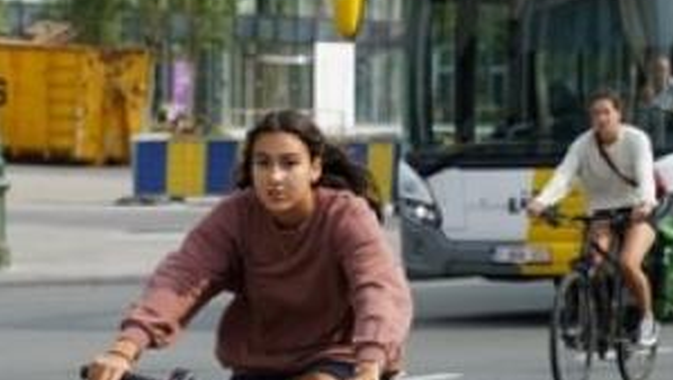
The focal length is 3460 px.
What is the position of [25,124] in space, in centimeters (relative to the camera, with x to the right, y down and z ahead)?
(-582, -122, 6492)

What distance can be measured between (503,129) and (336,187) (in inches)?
634

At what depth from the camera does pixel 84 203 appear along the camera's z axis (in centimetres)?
5066

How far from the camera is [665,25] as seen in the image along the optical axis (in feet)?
78.6

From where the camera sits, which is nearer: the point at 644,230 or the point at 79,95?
the point at 644,230

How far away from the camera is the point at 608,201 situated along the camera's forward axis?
18669 mm

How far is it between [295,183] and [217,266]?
270 mm

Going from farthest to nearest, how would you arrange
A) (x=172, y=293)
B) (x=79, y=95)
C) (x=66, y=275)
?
1. (x=79, y=95)
2. (x=66, y=275)
3. (x=172, y=293)

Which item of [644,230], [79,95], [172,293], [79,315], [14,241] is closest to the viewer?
[172,293]

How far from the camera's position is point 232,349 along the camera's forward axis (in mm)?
8150

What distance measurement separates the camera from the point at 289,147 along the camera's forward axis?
7935 mm

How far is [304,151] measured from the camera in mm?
7978

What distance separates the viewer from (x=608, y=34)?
2406 cm

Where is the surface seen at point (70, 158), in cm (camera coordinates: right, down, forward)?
(-497, -59, 6485)

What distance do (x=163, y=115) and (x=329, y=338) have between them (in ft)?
208

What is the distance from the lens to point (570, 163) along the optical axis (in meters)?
18.5

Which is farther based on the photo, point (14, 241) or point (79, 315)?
point (14, 241)

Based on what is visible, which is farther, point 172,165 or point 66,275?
point 172,165

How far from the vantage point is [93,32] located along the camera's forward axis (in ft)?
250

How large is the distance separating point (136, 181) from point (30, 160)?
49.0 ft

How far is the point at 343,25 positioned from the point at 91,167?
4148cm

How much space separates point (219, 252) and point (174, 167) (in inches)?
1690

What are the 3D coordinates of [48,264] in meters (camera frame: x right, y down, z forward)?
(-2.82, 0.73, 33.85)
